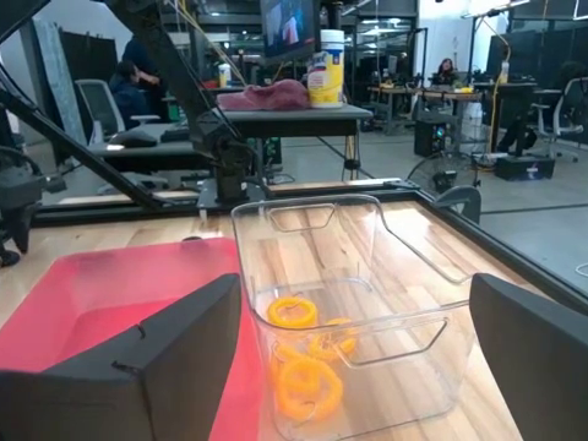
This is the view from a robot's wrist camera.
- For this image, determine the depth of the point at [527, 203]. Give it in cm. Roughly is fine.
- Around 324 cm
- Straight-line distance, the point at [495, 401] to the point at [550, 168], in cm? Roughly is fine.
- Around 456 cm
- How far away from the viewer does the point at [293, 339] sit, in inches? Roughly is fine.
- Around 10 in
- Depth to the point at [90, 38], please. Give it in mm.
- Around 5138 mm
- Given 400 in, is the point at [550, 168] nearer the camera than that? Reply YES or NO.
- YES
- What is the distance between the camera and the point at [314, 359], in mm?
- Around 256 mm
